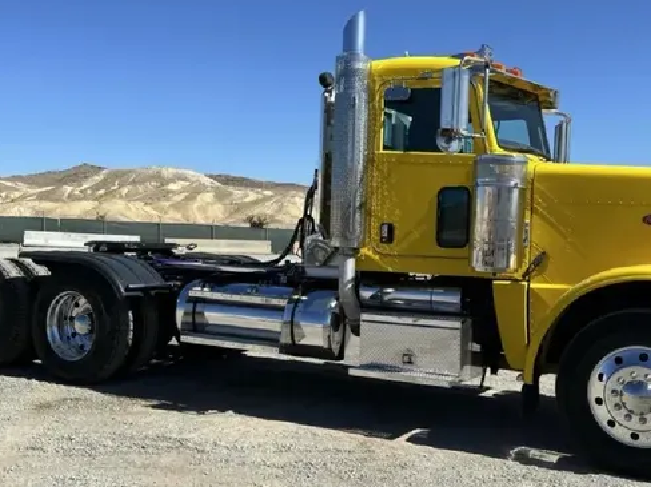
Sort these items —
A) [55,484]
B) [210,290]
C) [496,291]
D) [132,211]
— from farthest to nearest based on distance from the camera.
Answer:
[132,211] > [210,290] > [496,291] > [55,484]

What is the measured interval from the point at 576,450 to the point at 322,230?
2540 millimetres

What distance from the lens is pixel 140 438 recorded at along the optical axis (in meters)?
5.81

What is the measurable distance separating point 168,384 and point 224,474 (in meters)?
2.72

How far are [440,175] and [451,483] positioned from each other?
2170 millimetres

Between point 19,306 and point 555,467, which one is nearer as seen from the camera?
point 555,467

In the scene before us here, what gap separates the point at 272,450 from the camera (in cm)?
560

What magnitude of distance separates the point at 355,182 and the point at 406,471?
2.13m

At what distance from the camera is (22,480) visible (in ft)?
16.1

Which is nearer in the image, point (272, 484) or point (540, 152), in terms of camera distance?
point (272, 484)

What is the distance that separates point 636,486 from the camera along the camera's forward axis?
198 inches

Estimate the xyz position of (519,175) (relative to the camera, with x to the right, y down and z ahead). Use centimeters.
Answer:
(131, -46, 570)

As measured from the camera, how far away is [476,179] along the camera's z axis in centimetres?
578

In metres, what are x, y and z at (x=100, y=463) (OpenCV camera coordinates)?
(-1.35, 1.33, 5.24)

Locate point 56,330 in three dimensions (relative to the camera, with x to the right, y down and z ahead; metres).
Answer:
(-2.42, 0.78, 7.83)

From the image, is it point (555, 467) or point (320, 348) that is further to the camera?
point (320, 348)

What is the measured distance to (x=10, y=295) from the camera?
8.07m

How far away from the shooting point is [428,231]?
241 inches

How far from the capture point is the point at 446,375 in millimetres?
5961

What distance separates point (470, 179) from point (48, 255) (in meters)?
4.05

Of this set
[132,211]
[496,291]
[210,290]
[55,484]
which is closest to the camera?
[55,484]

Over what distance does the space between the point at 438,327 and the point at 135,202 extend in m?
75.7

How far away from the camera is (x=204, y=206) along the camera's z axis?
77.3 m
